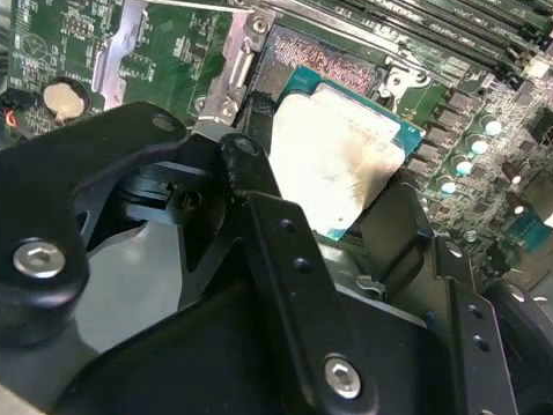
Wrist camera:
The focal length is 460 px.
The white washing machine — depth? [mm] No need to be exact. I can't see the white washing machine here.
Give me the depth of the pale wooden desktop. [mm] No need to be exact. The camera can't see the pale wooden desktop from here.
